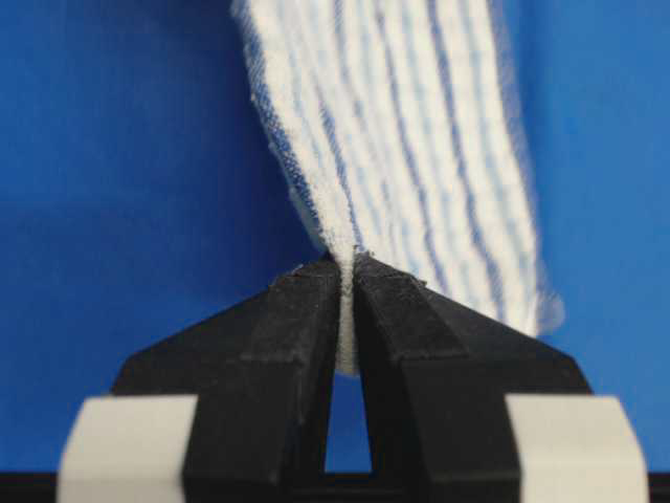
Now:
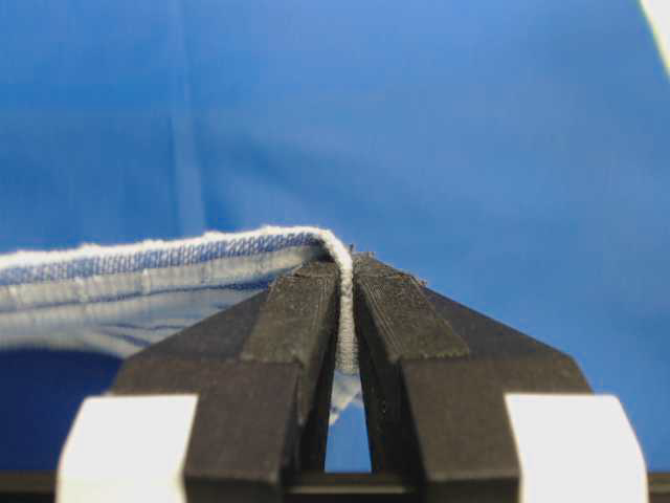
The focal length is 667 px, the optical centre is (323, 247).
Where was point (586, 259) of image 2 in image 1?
out of view
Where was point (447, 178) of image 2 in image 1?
out of view
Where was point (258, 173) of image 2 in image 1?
out of view
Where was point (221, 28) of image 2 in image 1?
out of view
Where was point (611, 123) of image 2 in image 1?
out of view
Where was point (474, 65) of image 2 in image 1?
out of view
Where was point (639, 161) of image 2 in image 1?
out of view
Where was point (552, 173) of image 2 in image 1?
out of view
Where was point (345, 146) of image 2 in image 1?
out of view
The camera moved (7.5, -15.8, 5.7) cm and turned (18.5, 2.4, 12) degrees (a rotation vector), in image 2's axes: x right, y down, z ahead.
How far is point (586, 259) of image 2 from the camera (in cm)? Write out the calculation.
Same point in image 1: out of view, so can't triangulate
Depth ≈ 30.5 cm
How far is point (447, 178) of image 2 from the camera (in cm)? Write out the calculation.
Same point in image 1: out of view, so can't triangulate
Depth ≈ 31.8 cm
